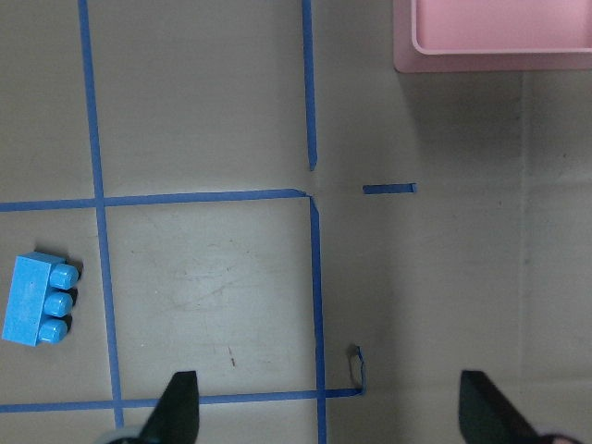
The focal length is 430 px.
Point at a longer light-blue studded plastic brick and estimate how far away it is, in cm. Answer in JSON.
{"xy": [38, 304], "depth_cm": 46.3}
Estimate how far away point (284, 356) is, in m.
0.504
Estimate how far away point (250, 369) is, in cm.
50.5
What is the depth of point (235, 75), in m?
0.469
